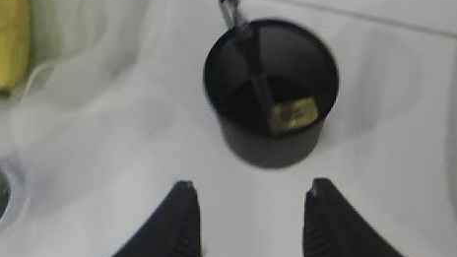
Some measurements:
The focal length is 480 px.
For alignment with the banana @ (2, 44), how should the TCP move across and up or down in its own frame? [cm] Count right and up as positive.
(-18.7, -5.0)

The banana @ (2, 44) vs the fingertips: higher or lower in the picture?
higher

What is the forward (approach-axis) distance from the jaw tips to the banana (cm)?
26.7

